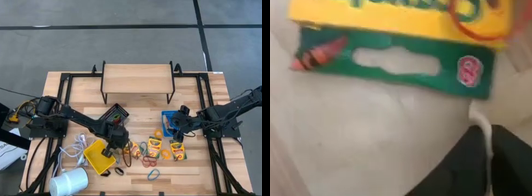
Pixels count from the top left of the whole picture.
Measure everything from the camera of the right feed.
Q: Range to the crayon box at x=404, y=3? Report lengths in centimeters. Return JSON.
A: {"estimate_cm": 10.3}
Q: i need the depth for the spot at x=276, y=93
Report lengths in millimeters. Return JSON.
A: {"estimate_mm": 123}
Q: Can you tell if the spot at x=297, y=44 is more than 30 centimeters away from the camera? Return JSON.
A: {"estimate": false}
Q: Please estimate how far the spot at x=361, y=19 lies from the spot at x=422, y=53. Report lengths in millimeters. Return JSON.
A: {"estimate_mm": 23}
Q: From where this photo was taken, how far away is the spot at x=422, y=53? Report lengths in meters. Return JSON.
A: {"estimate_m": 0.108}
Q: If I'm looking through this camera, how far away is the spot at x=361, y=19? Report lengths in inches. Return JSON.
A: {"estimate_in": 4.2}
